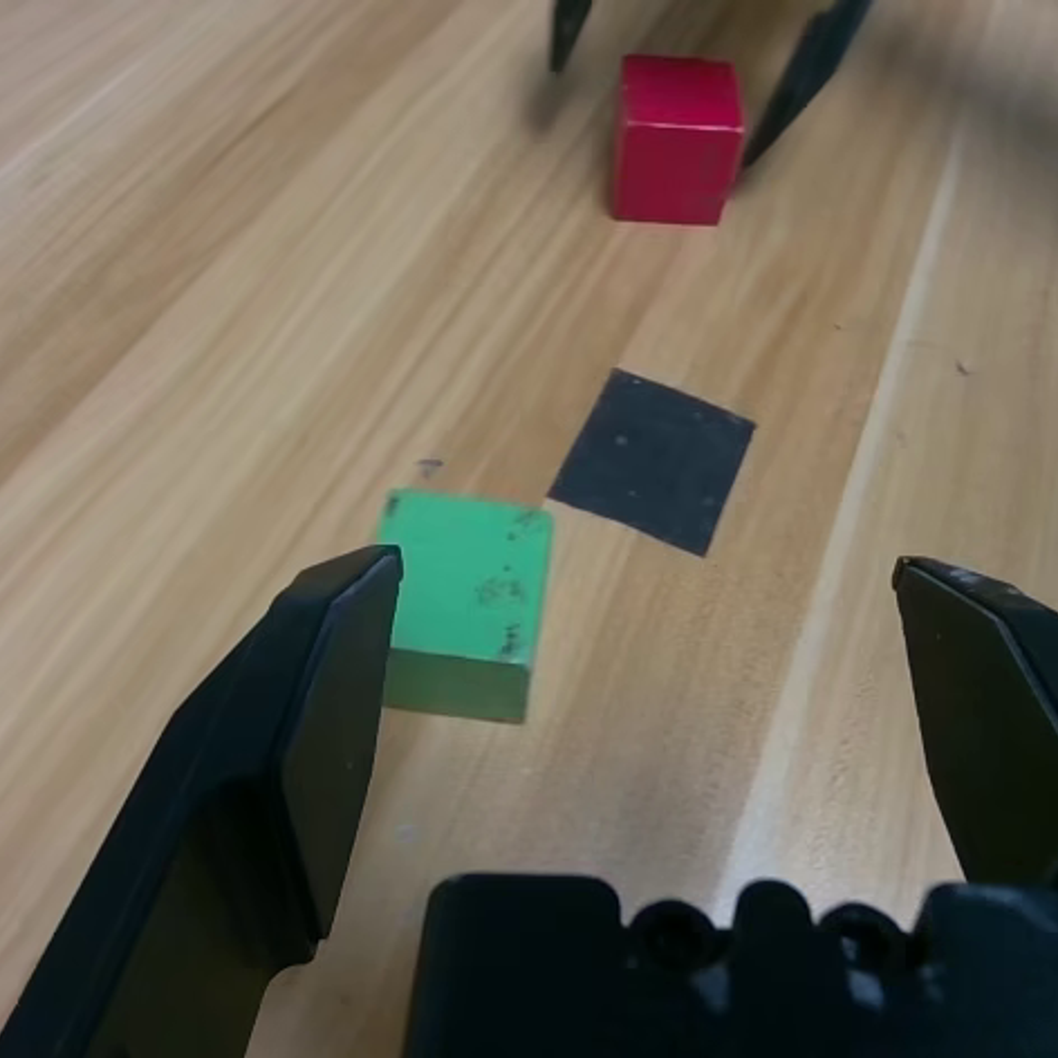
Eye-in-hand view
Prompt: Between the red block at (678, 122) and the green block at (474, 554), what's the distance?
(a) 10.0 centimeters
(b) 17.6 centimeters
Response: b

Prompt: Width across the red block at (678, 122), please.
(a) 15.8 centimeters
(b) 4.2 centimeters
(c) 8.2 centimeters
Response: b

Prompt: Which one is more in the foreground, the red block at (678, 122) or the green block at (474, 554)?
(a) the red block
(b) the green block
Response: b

